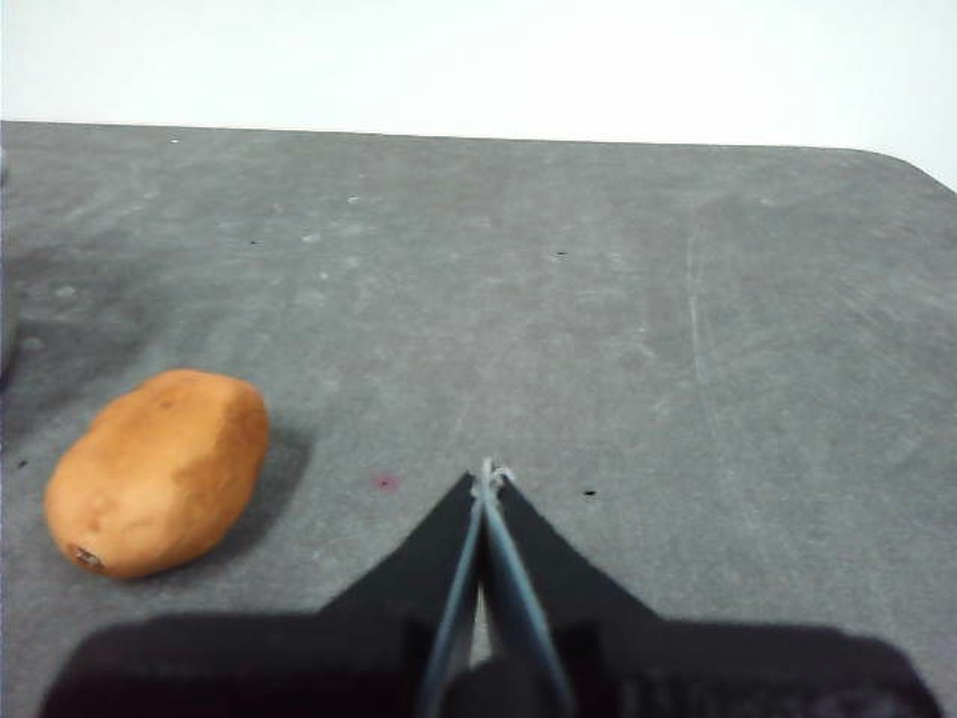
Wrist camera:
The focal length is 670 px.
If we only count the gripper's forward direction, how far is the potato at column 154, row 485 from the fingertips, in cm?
8.3 cm ahead.
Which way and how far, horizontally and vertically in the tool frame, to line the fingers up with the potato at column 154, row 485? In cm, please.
Move the gripper 11.3 cm to the left and 5.1 cm down.
